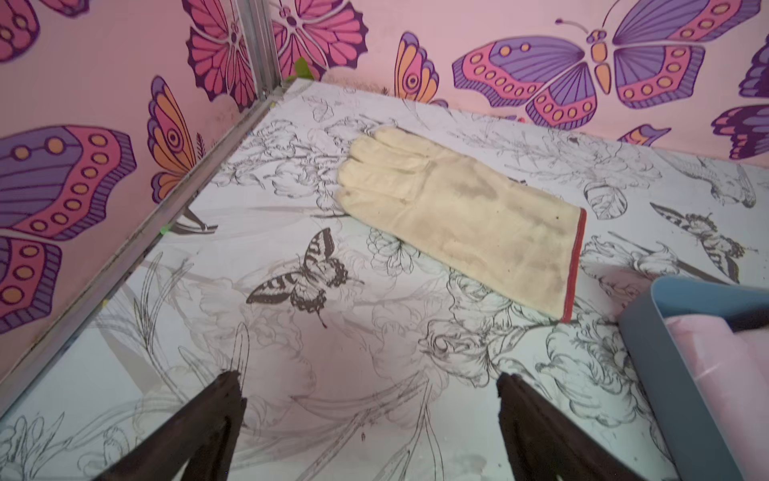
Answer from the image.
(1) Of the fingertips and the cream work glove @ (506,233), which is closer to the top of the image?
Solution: the cream work glove @ (506,233)
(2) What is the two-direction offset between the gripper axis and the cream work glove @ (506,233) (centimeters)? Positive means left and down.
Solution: [-12.5, 2.4]
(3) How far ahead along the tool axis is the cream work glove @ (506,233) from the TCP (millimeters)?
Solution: 164
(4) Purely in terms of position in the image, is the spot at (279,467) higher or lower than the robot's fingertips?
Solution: lower
